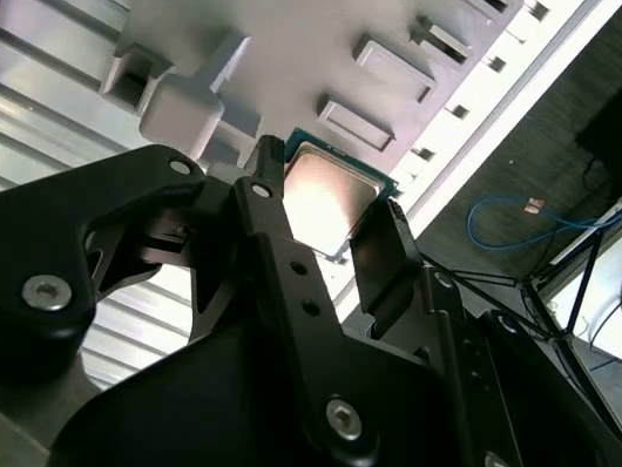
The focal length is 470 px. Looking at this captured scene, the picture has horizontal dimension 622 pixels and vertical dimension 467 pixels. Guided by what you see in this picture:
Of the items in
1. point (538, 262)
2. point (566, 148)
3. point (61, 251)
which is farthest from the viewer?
point (538, 262)

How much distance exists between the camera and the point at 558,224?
1380 mm

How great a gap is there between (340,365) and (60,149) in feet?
1.181

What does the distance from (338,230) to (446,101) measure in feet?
0.707

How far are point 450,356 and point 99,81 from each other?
1.075 ft

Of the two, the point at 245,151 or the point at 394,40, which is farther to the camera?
the point at 245,151

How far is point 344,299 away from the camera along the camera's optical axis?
1.448 ft

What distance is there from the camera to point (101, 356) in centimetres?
48.7

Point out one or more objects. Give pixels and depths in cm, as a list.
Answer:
- cpu [330,191]: 14.7 cm

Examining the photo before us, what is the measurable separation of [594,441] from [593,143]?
1289 millimetres

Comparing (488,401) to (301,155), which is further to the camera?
(301,155)

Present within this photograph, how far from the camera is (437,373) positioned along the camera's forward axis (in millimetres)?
89

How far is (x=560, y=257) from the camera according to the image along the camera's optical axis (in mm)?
1151

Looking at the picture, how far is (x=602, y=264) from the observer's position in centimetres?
130.0

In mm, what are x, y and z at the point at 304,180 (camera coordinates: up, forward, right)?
(17, 144, -2)

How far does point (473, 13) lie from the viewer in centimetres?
29.8

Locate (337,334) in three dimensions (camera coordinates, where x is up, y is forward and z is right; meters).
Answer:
(-0.017, 0.078, 0.004)

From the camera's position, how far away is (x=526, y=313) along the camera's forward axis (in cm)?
138.8
